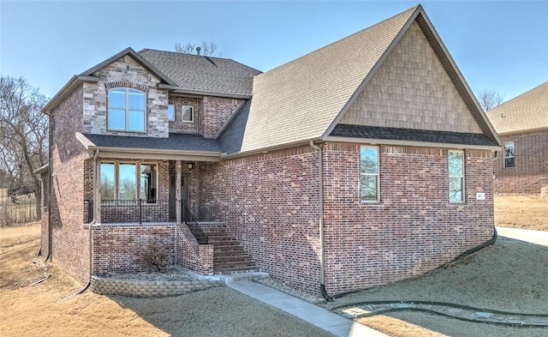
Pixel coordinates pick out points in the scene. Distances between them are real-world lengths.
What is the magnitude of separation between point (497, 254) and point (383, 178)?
13.4 feet

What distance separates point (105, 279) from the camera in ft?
48.6

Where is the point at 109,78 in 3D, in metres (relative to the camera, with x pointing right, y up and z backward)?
(-5.55, 3.03, -17.52)

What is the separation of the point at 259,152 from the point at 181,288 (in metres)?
4.50

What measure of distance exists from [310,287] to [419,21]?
807 cm

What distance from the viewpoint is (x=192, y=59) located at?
2281cm

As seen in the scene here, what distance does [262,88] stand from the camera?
20016 mm

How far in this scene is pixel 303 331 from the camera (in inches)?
396

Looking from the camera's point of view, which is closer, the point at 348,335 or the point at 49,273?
the point at 348,335

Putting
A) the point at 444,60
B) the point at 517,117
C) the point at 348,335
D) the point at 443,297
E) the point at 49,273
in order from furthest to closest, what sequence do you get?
1. the point at 517,117
2. the point at 49,273
3. the point at 444,60
4. the point at 443,297
5. the point at 348,335

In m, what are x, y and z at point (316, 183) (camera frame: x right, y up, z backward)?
(1.09, -0.37, -13.34)

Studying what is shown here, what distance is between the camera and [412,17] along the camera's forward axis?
1435cm

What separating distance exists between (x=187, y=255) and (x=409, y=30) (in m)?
9.34

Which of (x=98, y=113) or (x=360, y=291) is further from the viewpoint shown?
(x=98, y=113)

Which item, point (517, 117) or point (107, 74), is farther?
point (517, 117)

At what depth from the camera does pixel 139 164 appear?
713 inches

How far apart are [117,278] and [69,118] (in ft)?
22.1

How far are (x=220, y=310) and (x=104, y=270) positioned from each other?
5249mm

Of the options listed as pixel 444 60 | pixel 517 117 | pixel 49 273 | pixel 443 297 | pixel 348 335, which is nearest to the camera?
pixel 348 335

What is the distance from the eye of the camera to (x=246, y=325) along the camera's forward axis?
10641 millimetres

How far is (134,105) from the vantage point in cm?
1794

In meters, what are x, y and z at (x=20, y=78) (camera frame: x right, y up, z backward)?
(-22.32, 7.93, -45.84)

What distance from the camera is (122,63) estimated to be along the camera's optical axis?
1775 centimetres
